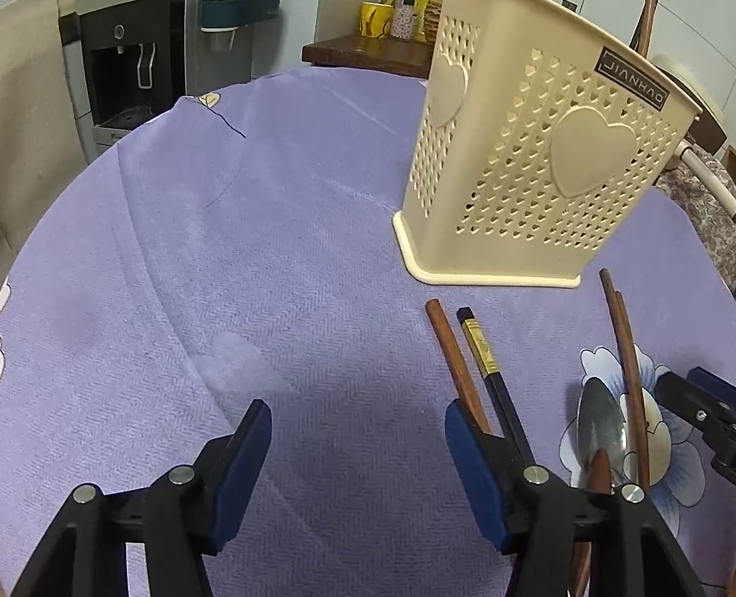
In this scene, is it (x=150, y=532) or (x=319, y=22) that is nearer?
(x=150, y=532)

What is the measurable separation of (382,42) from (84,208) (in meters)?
0.808

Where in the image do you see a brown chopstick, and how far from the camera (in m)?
(458, 361), 0.161 m

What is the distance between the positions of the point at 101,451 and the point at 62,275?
0.116 meters

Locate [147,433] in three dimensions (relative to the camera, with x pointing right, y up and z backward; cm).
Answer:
(-8.9, -5.4, -11.6)

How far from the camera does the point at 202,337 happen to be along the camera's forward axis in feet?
0.489

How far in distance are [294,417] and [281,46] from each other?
0.845 metres

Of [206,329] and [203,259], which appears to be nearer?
[206,329]

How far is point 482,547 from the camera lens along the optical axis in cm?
10.9

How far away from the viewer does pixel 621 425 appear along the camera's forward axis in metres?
0.134

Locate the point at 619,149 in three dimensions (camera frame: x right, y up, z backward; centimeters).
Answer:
(12.2, 7.3, -12.9)

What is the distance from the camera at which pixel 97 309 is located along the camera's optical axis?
0.477 ft

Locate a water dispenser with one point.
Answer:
[138, 57]

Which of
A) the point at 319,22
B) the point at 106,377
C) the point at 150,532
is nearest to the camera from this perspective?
the point at 150,532

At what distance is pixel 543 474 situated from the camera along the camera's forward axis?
70mm

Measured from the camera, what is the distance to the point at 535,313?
19.4 cm

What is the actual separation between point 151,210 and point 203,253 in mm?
63

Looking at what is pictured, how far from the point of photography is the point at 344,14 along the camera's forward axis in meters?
0.680

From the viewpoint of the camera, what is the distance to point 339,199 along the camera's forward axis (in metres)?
0.228

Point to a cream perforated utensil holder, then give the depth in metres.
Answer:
(535, 172), 0.141 metres
